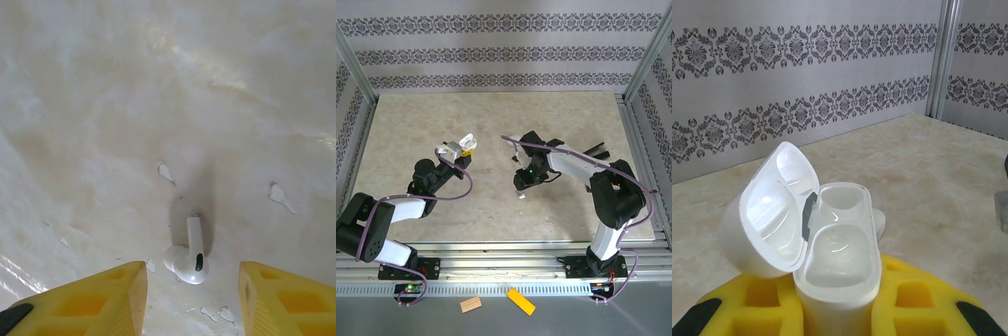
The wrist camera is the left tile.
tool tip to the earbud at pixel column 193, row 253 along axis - 0.9 inches
